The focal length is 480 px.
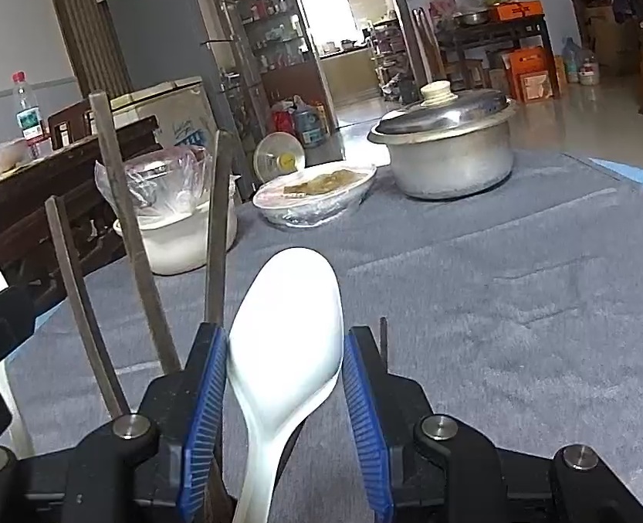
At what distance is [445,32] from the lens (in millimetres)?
3946

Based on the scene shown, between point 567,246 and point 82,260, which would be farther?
point 82,260

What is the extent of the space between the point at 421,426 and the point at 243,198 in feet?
9.842

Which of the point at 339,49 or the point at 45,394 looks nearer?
the point at 45,394

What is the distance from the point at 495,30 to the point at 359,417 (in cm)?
441.1

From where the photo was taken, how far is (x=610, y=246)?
15.54 inches

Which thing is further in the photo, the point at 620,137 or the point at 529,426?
the point at 620,137

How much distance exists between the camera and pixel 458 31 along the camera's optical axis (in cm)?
378.6

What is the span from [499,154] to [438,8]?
431.0cm

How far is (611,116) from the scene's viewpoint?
2.779 m

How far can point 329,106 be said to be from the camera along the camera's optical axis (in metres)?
4.726

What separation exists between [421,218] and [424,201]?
5.4 centimetres

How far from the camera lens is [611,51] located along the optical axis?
3755mm

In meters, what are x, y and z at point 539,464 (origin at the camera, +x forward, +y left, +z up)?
(0.075, -0.040, -0.038)

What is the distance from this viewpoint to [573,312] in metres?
0.336

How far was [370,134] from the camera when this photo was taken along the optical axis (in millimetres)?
652

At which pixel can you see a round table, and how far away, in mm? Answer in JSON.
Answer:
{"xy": [580, 325], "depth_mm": 320}

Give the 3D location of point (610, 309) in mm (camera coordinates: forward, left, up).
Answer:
(321, -226, -42)
